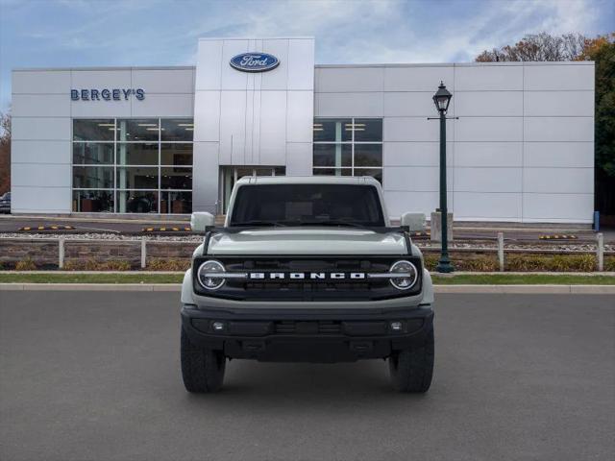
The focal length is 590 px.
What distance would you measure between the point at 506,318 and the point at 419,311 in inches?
206

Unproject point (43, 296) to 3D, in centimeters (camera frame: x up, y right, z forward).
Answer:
(-126, -507, 1128)

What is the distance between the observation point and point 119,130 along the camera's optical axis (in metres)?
32.0

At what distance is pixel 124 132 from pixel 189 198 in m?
5.14

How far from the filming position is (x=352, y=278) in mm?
4434

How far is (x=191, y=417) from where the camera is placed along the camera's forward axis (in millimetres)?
4500

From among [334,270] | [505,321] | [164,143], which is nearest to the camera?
[334,270]

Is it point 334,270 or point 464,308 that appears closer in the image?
point 334,270

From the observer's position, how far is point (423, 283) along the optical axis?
4.57m

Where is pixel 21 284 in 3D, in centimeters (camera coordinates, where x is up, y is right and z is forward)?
(-113, -593, 1218)

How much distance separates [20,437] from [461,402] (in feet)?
11.0

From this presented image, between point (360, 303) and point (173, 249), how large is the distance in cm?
1214

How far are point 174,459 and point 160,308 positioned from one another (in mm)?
6281

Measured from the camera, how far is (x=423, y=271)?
4598mm

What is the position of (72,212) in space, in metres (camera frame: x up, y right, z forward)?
(0.96, -12.67, 31.66)

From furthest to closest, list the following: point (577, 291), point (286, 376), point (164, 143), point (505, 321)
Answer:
1. point (164, 143)
2. point (577, 291)
3. point (505, 321)
4. point (286, 376)

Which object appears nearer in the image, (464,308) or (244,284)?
(244,284)

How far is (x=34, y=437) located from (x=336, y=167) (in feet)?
89.3

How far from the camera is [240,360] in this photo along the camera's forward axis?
6.32m

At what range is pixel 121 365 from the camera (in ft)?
20.1

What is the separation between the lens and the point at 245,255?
14.6 ft

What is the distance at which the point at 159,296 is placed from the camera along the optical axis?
11.3 m
